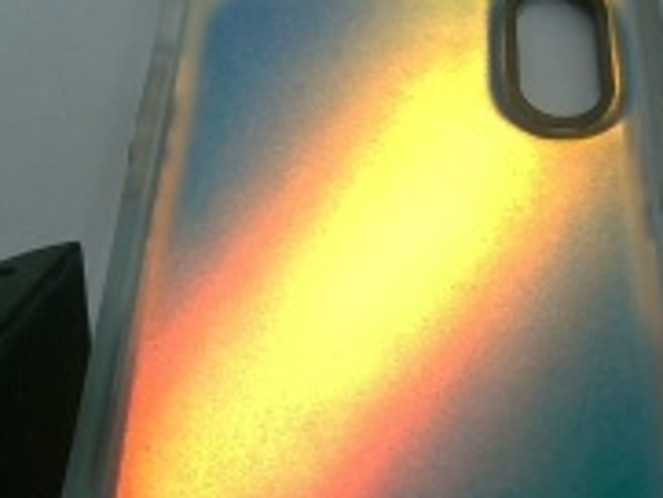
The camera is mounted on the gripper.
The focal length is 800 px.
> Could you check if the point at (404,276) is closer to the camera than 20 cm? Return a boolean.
True
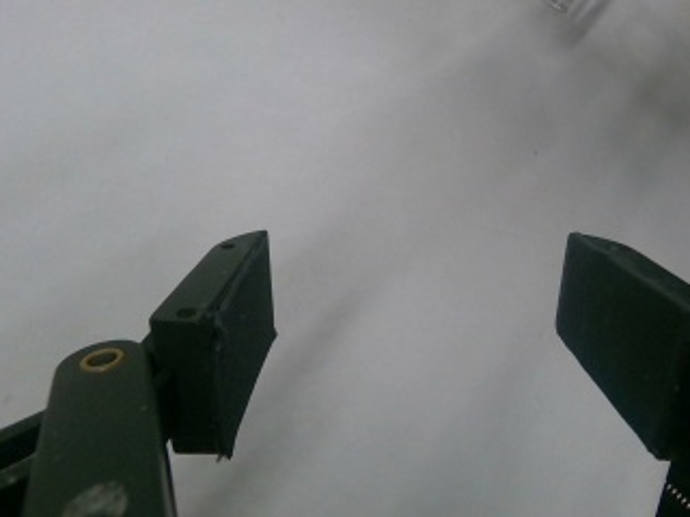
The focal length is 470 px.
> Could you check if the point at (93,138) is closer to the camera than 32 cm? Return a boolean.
True
